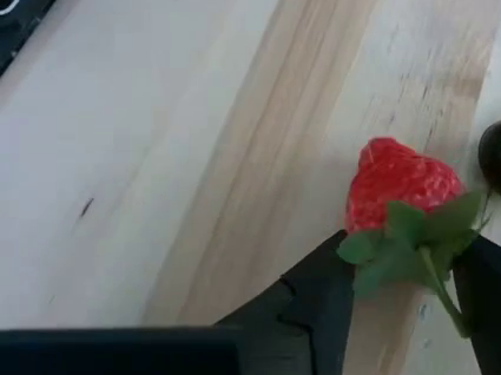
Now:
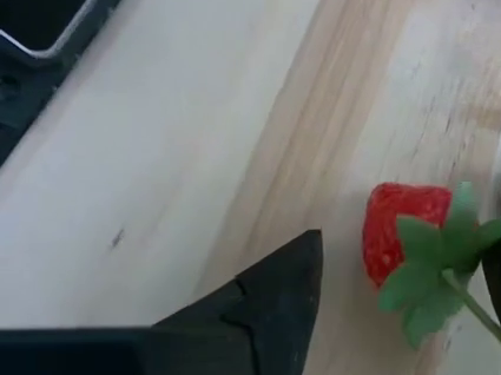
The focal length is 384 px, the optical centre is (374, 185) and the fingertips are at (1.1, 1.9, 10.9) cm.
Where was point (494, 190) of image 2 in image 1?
[470, 155]
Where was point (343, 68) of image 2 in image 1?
[320, 32]
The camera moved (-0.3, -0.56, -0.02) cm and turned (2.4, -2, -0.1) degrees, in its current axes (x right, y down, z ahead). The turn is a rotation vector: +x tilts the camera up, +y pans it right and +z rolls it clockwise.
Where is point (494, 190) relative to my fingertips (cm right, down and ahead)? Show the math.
In image 1: (470, 155)
Lens distortion: small
Corrected for the turn = (470, 155) rotated by (-2.4, 2, 0.1) degrees = (484, 171)
Parallax in y = 171 − 190 = -19 px
Pixels from centre = 171 − 185 = -14 px
Depth = (focal length × move down − pixels from centre × move ahead) ÷ parallax = (384 × (-0.56) − (-14) × (-0.02)) ÷ (-19) = (-215.04 − 0.28) ÷ (-19) = -215.32 ÷ (-19) = 11.3 cm
Right of the camera = (x − centre x) × depth ÷ focal length = (494 − 374) × 11.3 ÷ 384 = 3.5 cm
Down from the camera = (y − centre y) × depth ÷ focal length = (190 − 185) × 11.3 ÷ 384 = 0.1 cm
From the fingertips = (right, down, depth) − fingertips = (3.5, 0.1, 11.3) − (1.1, 1.9, 10.9) = (2.4, -1.8, 0.4) cm
Between the fingers? maybe
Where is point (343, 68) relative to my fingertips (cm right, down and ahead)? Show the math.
In image 1: (320, 32)
Lens distortion: small, but the shift is too small to rely on once the turn is undone
Estimated depth ≈ 13.1 cm
Right of the camera = (x − centre x) × depth ÷ focal length = (343 − 374) × 13.1 ÷ 384 = -1.1 cm
Down from the camera = (y − centre y) × depth ÷ focal length = (68 − 185) × 13.1 ÷ 384 = -4.0 cm
From the fingertips = (right, down, depth) − fingertips = (-1.1, -4.0, 13.1) − (1.1, 1.9, 10.9) = (-2.2, -5.9, 2.2) cm
Between the fingers? no
